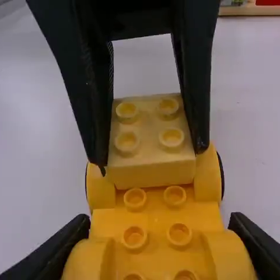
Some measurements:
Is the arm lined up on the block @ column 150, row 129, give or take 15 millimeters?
no

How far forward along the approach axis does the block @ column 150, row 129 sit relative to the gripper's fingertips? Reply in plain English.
The block @ column 150, row 129: 16 millimeters.

